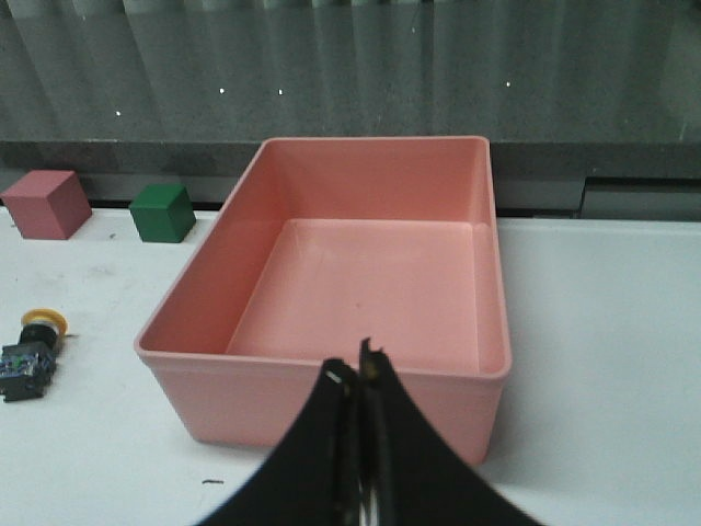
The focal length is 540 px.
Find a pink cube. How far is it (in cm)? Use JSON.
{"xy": [47, 203], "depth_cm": 62.2}
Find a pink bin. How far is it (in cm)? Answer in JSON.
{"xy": [342, 241], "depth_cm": 59.8}
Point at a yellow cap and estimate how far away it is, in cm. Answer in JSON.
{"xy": [37, 315], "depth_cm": 49.5}
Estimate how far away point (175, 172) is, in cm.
65.4
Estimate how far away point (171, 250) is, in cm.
61.8
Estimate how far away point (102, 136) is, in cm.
65.5
